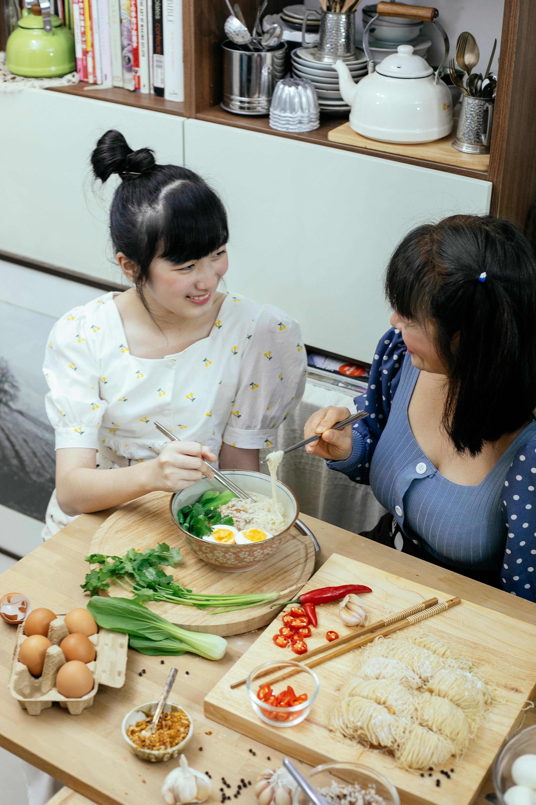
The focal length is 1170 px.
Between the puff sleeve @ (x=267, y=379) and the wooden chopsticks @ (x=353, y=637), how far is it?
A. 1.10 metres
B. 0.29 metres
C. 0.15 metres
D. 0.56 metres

D

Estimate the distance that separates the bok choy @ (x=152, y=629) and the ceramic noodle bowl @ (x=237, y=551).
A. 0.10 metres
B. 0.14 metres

B

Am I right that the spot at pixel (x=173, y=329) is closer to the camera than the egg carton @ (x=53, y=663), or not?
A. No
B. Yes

A

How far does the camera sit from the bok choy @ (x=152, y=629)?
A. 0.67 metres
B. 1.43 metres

B

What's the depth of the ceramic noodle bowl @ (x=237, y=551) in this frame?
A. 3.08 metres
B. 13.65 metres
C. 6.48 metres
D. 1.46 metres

D

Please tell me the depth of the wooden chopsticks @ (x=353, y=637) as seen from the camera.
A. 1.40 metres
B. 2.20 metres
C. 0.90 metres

A

